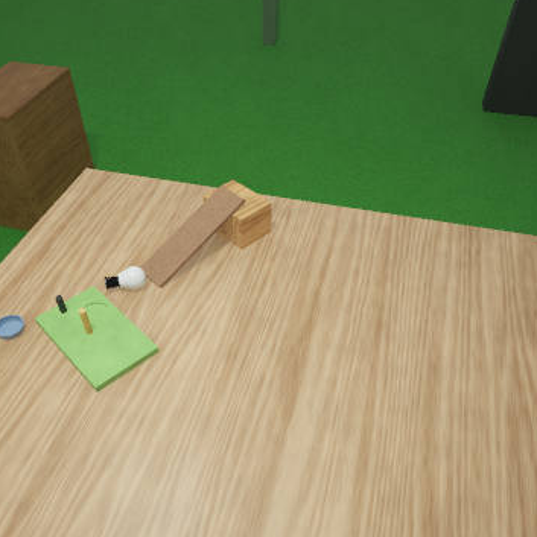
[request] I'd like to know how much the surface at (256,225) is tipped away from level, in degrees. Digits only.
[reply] 90
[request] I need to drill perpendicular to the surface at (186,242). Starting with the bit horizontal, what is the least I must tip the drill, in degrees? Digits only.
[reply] 68
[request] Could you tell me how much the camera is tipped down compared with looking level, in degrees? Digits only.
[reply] 42
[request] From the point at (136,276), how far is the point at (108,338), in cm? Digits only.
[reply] 13.8
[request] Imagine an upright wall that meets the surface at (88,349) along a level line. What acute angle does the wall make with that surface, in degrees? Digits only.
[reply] 90
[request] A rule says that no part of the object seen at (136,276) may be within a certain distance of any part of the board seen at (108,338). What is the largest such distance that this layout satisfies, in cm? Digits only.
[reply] 1.2
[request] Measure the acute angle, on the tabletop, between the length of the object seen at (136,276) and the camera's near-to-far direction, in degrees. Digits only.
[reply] 72
